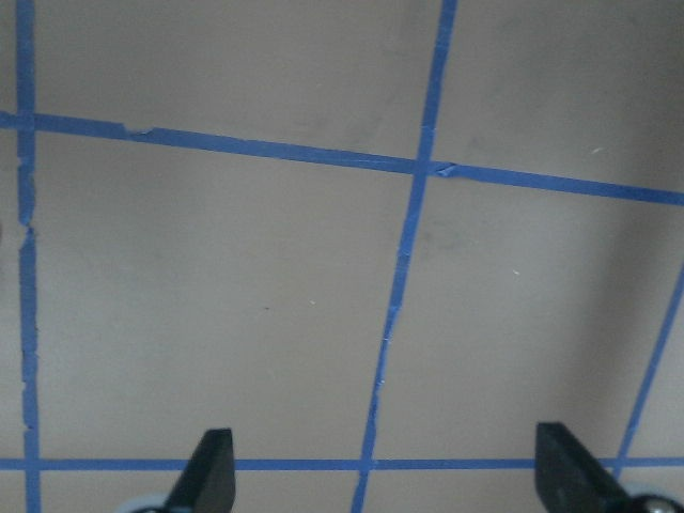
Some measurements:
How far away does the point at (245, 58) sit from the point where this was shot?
29.6cm
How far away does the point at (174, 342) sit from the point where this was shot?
33.9cm
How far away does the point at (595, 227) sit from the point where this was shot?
37.0cm
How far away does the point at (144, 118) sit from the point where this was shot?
29.6cm
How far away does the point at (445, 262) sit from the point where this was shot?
35.7cm
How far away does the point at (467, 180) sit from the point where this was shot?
34.2cm
